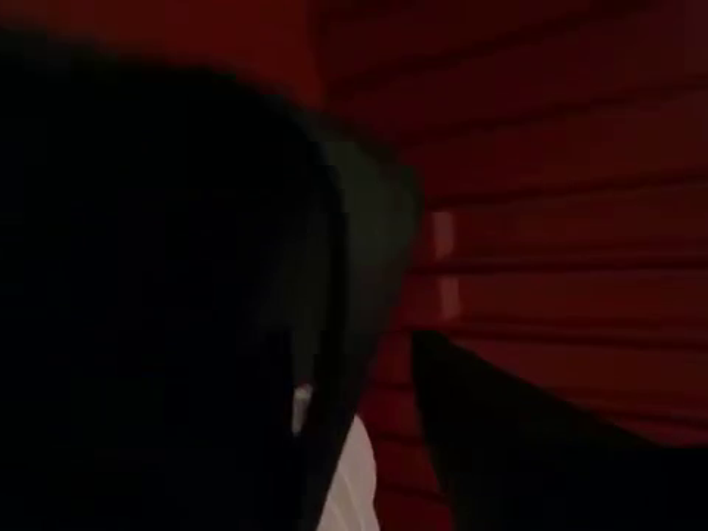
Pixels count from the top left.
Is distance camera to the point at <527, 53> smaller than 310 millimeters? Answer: Yes
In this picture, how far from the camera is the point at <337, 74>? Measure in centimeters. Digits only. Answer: 23.9
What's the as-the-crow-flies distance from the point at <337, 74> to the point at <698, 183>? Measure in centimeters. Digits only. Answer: 15.8
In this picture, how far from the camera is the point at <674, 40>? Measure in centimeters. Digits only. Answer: 17.6
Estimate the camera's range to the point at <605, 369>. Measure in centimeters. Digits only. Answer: 21.2
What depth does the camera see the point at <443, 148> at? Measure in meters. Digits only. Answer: 0.223
